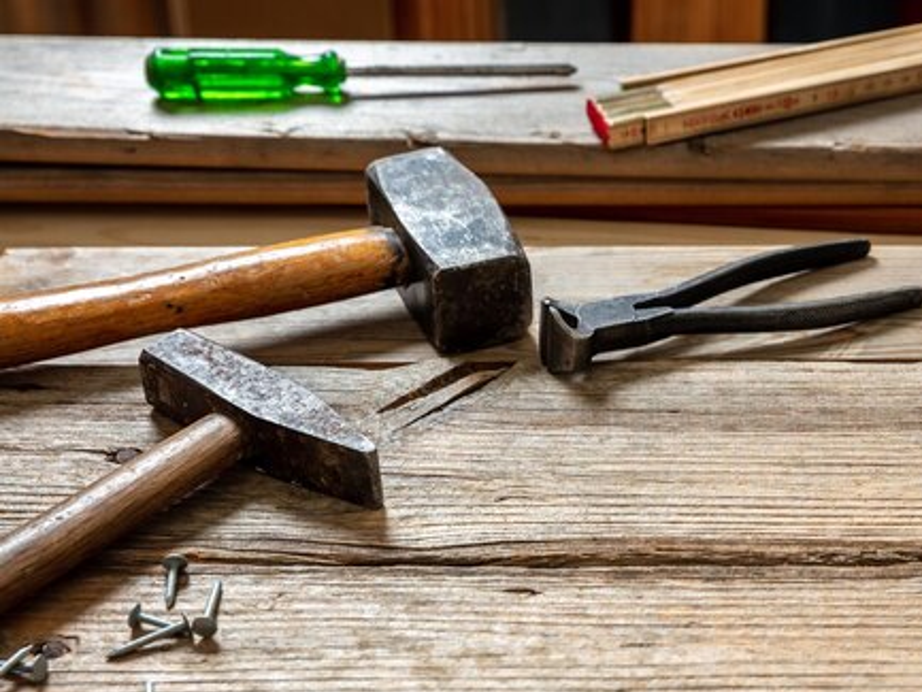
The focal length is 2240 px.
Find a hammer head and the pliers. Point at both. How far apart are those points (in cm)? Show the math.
Hammer head: pixel (262, 416), depth ~ 84.1 cm
Pliers: pixel (676, 311), depth ~ 93.5 cm
Gap across the image ~ 16.1 cm
Depth gap = 93.5 - 84.1 = 9.4 cm
Total distance = sqrt(gap across the image**2 + depth gap**2) = sqrt(16.1**2 + 9.4**2) = 18.6 cm
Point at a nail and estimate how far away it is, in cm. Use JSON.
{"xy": [152, 637], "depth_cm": 76.7}
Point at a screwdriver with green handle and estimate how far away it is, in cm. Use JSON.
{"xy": [294, 73], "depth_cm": 123.9}
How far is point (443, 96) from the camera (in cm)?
125.6
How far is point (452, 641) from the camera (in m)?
0.78
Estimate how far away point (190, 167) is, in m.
1.19
